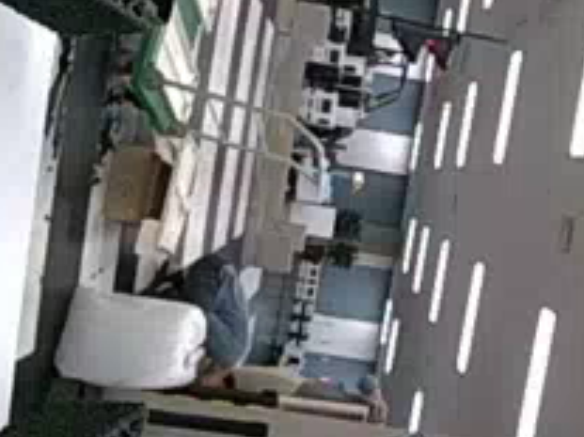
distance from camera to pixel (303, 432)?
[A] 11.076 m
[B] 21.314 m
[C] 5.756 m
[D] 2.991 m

[D]

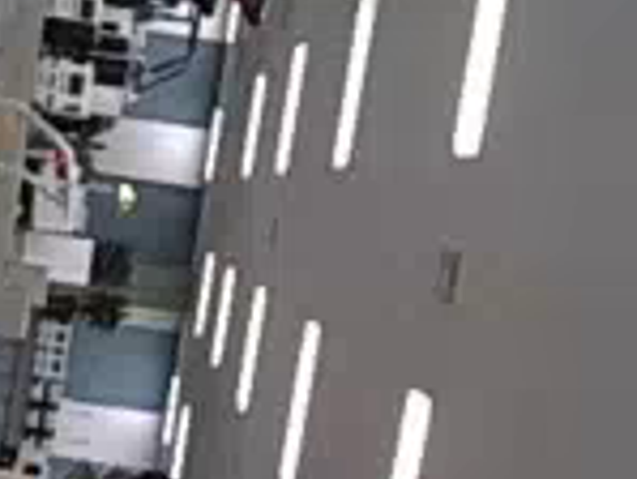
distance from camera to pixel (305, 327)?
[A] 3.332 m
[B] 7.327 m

[B]

